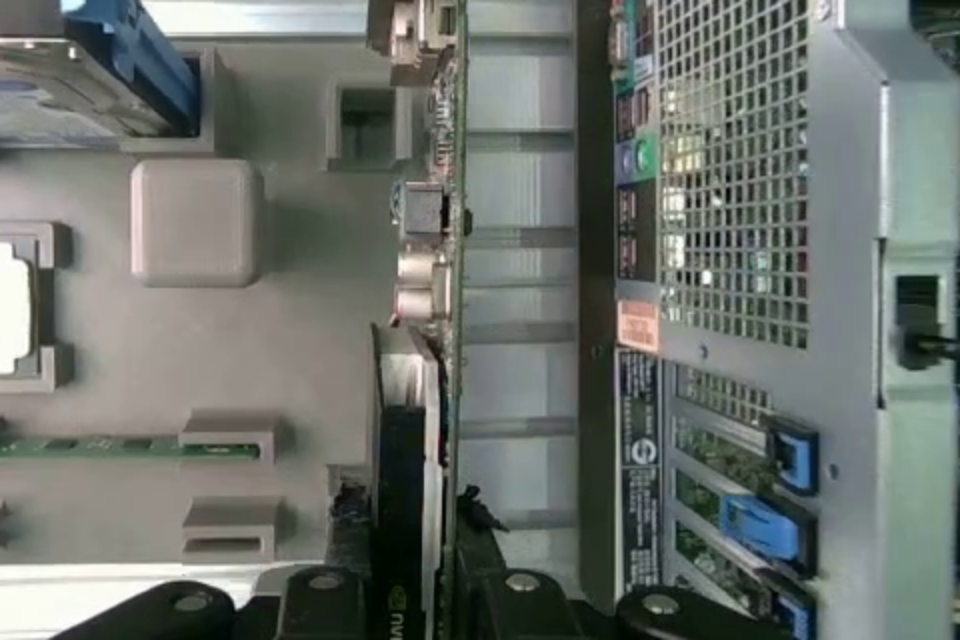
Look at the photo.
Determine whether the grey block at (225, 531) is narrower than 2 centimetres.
no

